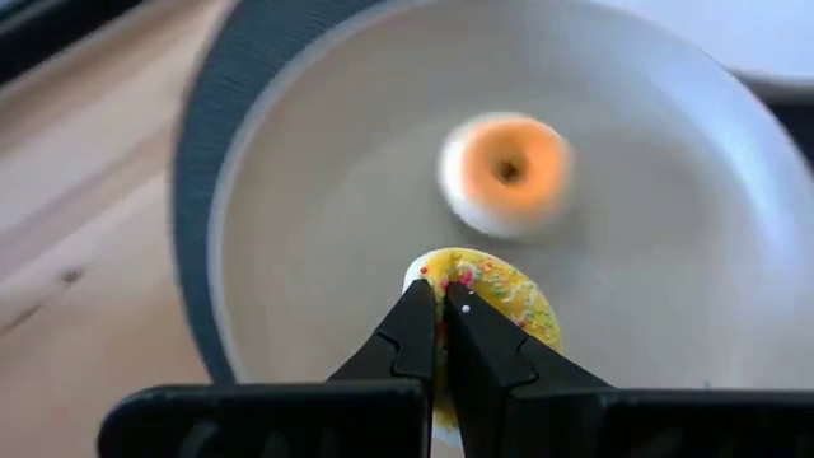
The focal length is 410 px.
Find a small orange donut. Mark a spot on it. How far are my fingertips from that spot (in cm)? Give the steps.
Where the fingertips would meet: at (448, 305), depth ≈ 11.0 cm
Small orange donut: at (515, 153), depth ≈ 15.1 cm
Ahead = object depth - fingertip depth = 15.1 - 11.0 = 4.1 cm
Right of the fingertips ≈ 2.9 cm
Down from the fingertips ≈ -4.8 cm
Straight-line distance = √(ahead² + right² + down²) = √(4.1² + 2.9² + (-4.8)²) = 6.9 cm
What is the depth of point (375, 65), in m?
0.162
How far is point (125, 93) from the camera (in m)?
0.200
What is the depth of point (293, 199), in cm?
14.7
